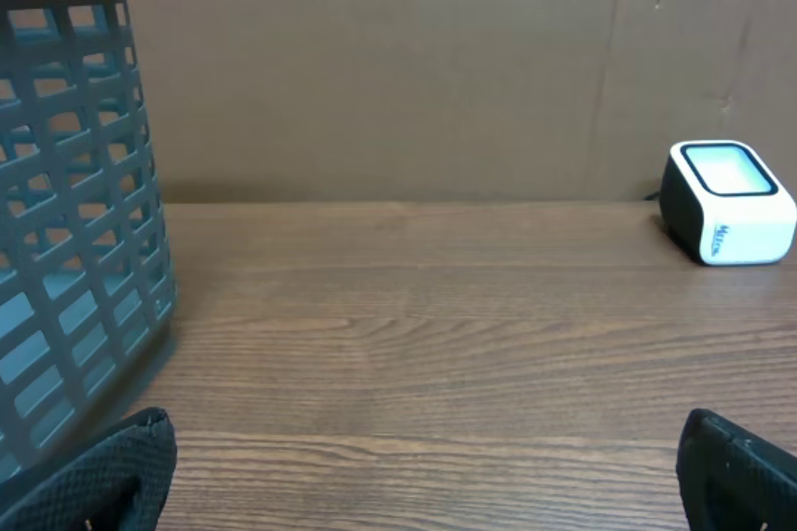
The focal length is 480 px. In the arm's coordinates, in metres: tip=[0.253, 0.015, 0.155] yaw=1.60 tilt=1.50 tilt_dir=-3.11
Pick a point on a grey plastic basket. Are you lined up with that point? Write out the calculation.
Grey plastic basket: pixel (36, 221)
Spot straight below the gripper: below the image
Gap right in the image ~ -0.184 m
Gap up in the image ~ 0.140 m
Image right, in the arm's axes = (cos(yaw), sin(yaw)) = (cos(1.60), sin(1.60)) = (-0.029, 1.000)
Image up, in the arm's axes = (-sin(yaw), cos(yaw)) = (-1.000, -0.029)
Move = gap right * image right + gap up * image up = -0.184 * (-0.029, 1.000) + 0.140 * (-1.000, -0.029) = (-0.135, -0.188) m
New position = tip + move = (0.253, 0.015) + (-0.135, -0.188) = (0.118, -0.173) m
Length of the move = sqrt((-0.135)**2 + (-0.188)**2) = 0.231 m
Lined up (within 0.02 m)? 0.231 >= 0.02, so no
